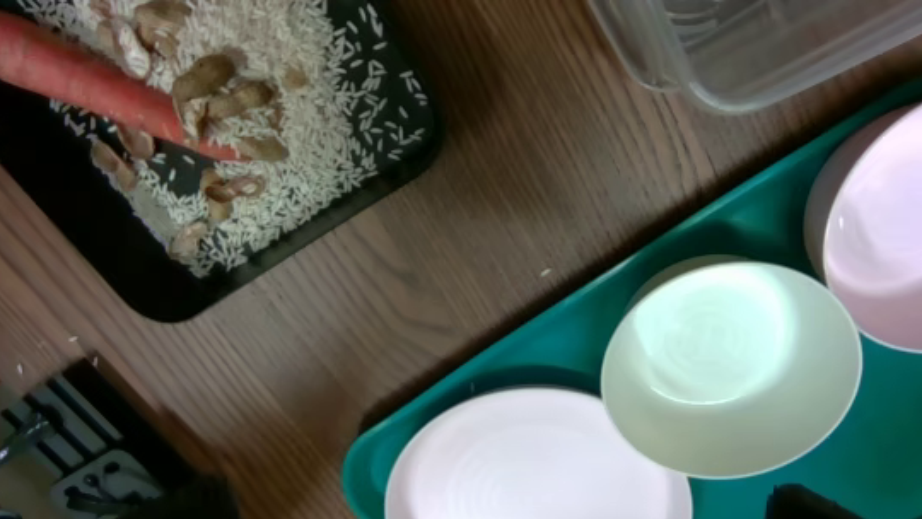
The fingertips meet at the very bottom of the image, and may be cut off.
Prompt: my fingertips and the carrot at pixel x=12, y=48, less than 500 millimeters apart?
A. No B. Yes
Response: B. Yes

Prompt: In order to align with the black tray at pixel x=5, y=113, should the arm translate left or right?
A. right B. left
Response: B. left

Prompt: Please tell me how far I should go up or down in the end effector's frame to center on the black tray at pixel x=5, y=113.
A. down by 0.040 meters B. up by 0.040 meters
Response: B. up by 0.040 meters

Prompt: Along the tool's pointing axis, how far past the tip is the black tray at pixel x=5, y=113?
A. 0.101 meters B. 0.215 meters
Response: B. 0.215 meters

